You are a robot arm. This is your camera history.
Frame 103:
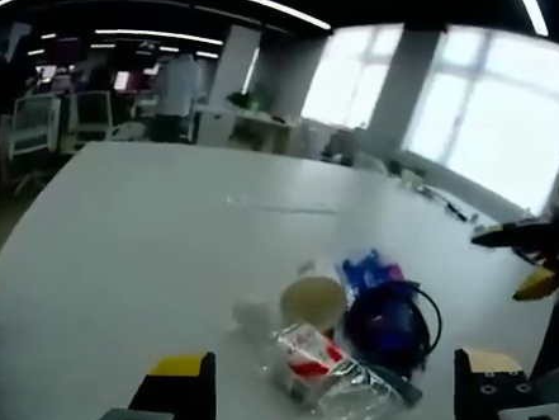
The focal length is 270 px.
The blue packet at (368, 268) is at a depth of 354mm.
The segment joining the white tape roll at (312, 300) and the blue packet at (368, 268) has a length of 135mm.
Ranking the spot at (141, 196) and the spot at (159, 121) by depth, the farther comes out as the spot at (159, 121).
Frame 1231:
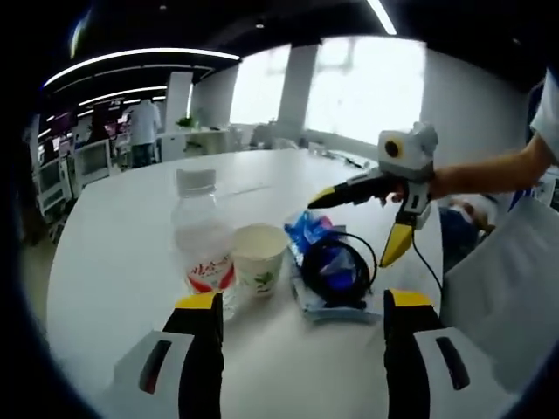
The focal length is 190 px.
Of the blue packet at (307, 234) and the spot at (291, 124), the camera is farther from the spot at (291, 124).
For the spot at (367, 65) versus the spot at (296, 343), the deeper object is the spot at (367, 65).
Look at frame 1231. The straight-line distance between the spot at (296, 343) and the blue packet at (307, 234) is 185mm.
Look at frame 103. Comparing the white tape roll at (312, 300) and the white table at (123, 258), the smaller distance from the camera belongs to the white tape roll.
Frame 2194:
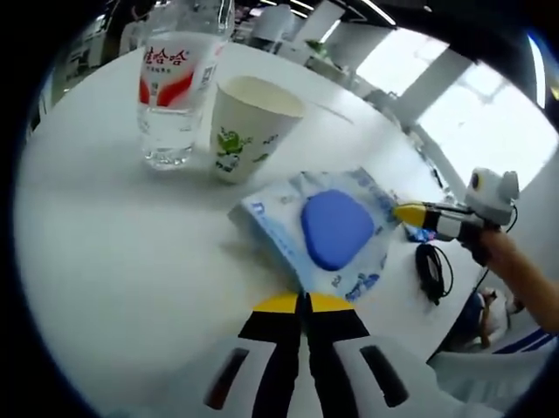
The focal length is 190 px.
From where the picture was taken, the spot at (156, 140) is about 102mm away.
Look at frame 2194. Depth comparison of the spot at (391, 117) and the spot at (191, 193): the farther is the spot at (391, 117).
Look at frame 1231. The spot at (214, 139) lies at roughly 2948mm from the camera.
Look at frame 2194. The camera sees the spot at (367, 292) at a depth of 168mm.
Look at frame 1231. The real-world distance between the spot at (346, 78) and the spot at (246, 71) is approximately 2454mm.
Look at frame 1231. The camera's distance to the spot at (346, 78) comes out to 2105mm.
